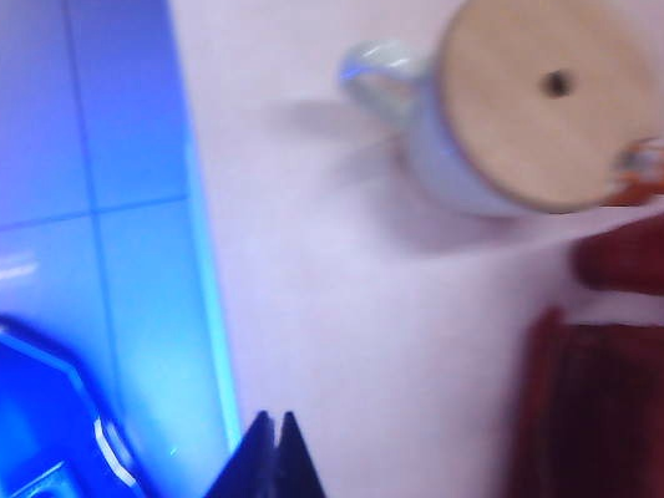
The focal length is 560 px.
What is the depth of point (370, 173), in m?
0.300
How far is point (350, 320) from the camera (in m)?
0.283
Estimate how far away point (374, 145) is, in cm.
30.3
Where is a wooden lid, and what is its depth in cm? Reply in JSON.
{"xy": [548, 84], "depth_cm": 23.6}
